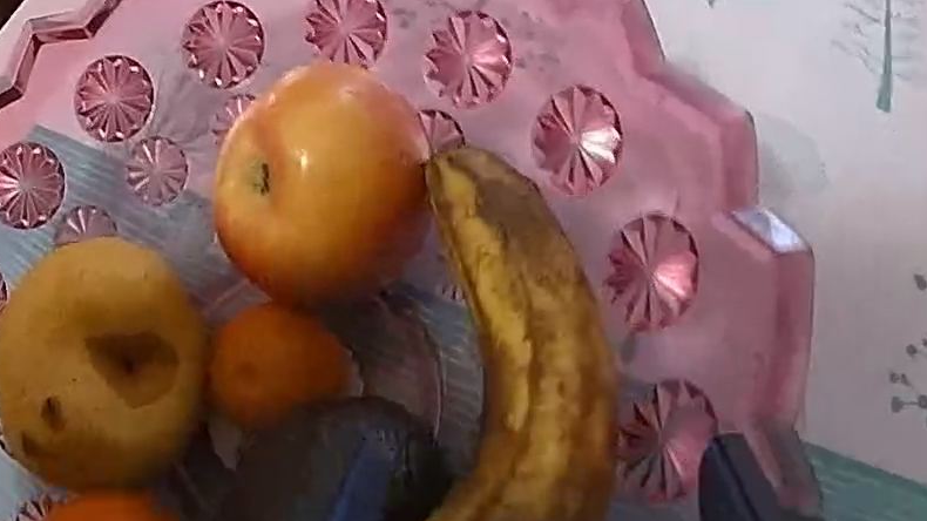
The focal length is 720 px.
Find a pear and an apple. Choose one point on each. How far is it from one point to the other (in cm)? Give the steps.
Pear: pixel (97, 359), depth ≈ 15.7 cm
Apple: pixel (320, 177), depth ≈ 16.4 cm
Gap across the image ≈ 7.5 cm
Depth gap = 16.4 - 15.7 = 0.7 cm
Distance = sqrt(gap across the image^2 + depth gap^2) = sqrt(7.5^2 + 0.7^2) = 7.5 cm
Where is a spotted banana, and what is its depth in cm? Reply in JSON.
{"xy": [538, 394], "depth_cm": 15.1}
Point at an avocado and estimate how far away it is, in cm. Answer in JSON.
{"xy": [408, 447], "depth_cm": 15.7}
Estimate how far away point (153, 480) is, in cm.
17.0
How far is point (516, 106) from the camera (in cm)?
20.2
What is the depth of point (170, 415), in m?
0.171
